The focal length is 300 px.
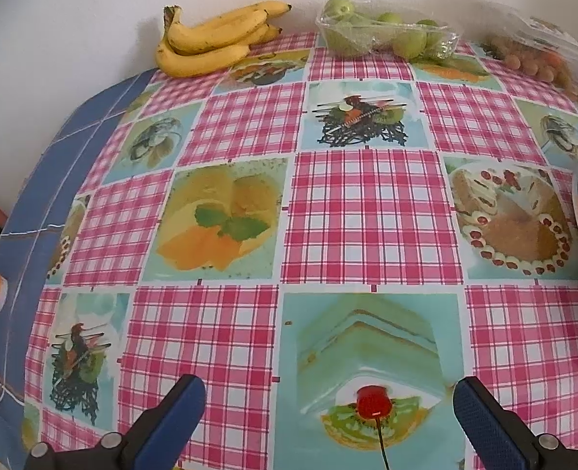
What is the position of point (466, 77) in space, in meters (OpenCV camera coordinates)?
(0.208, -0.210, 0.289)

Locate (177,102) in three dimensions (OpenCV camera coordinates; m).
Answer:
(-0.155, -0.187, 0.365)

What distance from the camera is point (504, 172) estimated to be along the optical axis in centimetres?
20.9

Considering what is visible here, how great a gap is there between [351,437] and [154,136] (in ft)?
1.21

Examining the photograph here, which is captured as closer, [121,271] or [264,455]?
[264,455]

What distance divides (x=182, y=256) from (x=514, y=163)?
301 mm

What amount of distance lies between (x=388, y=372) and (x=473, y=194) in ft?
0.50

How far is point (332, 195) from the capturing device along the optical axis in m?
0.23

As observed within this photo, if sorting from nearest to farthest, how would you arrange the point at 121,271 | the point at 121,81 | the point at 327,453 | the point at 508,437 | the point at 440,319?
1. the point at 508,437
2. the point at 327,453
3. the point at 440,319
4. the point at 121,271
5. the point at 121,81

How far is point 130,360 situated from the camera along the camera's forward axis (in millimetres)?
189

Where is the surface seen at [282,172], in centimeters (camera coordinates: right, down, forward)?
(-0.6, -5.3, 25.0)

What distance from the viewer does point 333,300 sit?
18.2 cm

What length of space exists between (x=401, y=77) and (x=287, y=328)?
30.3 centimetres

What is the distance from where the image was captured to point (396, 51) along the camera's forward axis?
321 mm

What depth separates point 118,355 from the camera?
0.19 m

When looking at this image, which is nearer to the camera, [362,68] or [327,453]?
[327,453]

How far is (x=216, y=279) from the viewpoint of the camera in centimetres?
20.9

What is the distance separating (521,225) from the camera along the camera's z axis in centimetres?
18.2

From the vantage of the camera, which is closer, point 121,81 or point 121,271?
point 121,271

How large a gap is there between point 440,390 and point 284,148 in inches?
8.99

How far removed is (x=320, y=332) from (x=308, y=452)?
7.3cm

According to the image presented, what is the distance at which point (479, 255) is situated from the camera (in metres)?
0.18

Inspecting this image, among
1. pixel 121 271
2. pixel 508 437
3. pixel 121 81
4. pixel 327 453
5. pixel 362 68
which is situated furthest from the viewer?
pixel 121 81
